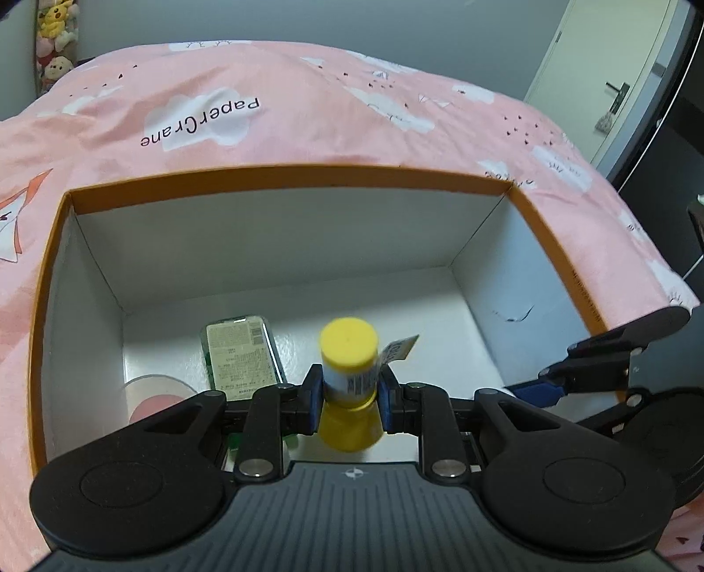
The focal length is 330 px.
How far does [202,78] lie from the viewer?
36.6 cm

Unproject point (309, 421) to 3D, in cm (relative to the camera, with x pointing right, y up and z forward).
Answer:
(-1.4, -4.1, 9.9)

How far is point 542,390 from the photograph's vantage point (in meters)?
0.160

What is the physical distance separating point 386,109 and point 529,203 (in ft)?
1.578

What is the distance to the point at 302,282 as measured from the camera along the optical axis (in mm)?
255

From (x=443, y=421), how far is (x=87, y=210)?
179 mm

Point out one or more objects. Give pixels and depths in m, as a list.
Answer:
- yellow-capped bottle (350, 352): 0.114 m
- pink bedspread (308, 110): 0.385 m
- orange-rimmed box (286, 176): 0.162 m
- green tin (240, 357): 0.185 m

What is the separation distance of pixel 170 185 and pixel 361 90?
59.0 centimetres

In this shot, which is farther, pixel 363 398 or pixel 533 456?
pixel 363 398

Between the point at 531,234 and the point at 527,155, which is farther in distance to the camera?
the point at 527,155

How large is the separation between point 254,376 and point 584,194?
858 millimetres

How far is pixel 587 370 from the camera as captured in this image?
0.141m

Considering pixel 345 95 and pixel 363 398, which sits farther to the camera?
pixel 345 95

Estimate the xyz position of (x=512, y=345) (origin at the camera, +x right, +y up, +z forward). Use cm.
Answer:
(13.5, -4.4, 25.4)

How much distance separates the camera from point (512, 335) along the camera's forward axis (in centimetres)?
25.4

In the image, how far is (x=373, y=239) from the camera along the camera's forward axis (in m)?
0.239

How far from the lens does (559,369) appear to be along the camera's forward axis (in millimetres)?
158

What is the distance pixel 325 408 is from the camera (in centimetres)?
13.3
